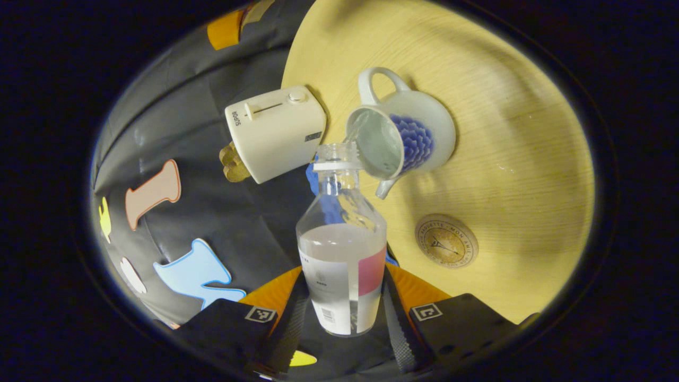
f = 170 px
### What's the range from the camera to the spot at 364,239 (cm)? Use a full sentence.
The distance between the camera and the spot at 364,239 comes out to 8.8 cm.

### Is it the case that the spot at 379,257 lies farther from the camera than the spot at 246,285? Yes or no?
no

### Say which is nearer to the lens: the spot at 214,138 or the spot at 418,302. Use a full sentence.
Out of the spot at 214,138 and the spot at 418,302, closest to the camera is the spot at 418,302.

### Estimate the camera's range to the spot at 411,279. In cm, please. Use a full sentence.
The camera is separated from the spot at 411,279 by 9.8 cm.

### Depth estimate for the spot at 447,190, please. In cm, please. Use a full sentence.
The camera is separated from the spot at 447,190 by 18.6 cm.

